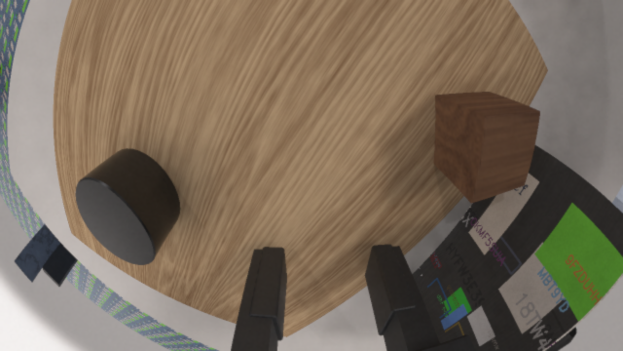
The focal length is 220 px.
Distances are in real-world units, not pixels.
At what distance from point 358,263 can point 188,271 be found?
11.2 centimetres

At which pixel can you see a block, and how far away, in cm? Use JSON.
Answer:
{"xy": [484, 142], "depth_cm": 5.2}

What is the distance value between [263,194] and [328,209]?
3.0 centimetres

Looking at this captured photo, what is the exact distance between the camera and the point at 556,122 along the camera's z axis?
3.02 inches

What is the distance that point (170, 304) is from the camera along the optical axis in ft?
0.52

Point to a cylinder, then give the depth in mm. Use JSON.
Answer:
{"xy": [128, 205], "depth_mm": 63}

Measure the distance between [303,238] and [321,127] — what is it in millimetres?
57

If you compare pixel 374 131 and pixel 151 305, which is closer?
pixel 374 131

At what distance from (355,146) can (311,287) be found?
0.10m

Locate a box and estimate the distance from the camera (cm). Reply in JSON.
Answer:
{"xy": [517, 259], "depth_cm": 6.4}

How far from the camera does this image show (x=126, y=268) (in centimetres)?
13.2

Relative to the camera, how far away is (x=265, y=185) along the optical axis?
0.09 meters

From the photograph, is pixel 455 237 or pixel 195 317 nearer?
pixel 455 237

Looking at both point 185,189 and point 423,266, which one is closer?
point 185,189

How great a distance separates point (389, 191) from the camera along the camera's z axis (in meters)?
0.10

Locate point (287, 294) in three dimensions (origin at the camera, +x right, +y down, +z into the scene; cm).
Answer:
(-1.6, 8.1, 13.7)

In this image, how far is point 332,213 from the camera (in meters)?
0.10

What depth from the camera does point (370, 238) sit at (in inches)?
4.36

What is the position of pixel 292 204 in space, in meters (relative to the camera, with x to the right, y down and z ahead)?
(-0.008, 0.013, 0.098)

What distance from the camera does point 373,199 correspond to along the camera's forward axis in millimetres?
98
